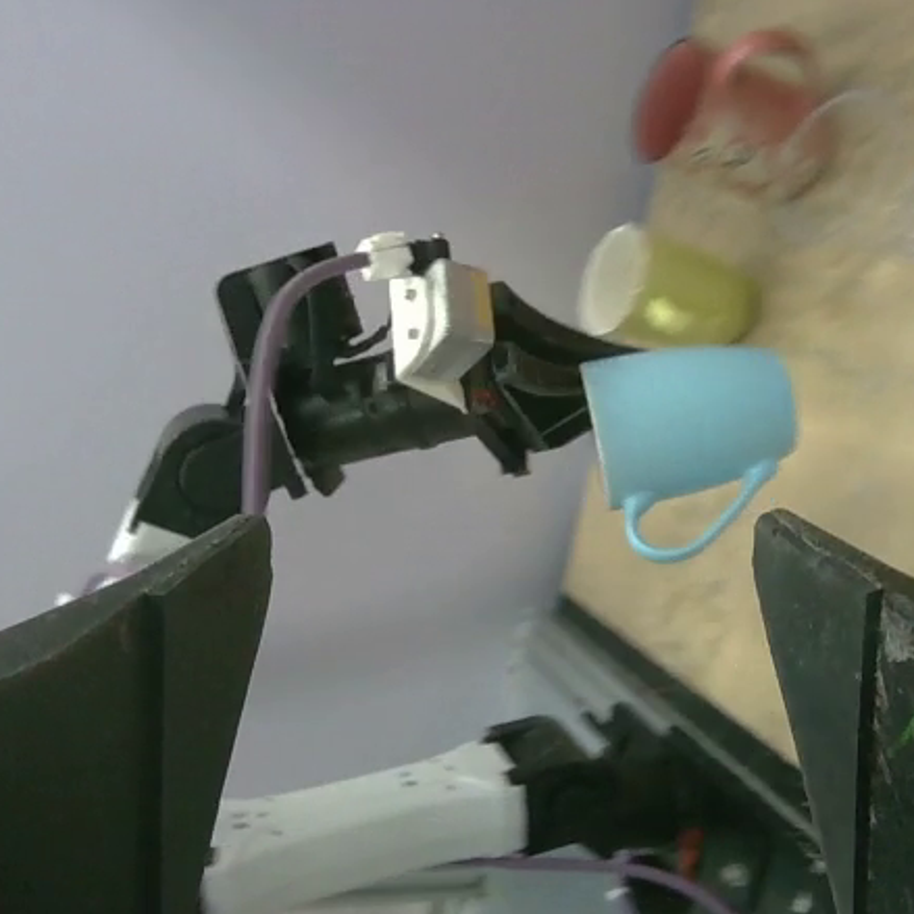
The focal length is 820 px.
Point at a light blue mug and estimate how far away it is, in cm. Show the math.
Pixel: (686, 419)
Endpoints: (602, 467), (796, 429)
Span in the image = √((796 − 602)² + (467 − 429)²) = 198 px
Real span ≈ 10.5 cm
Depth = focal length × real span ÷ span in the image = 820 × 10.5 ÷ 198 = 43.5 cm
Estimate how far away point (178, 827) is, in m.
0.108
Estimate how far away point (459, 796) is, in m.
0.509
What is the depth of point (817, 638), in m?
0.118
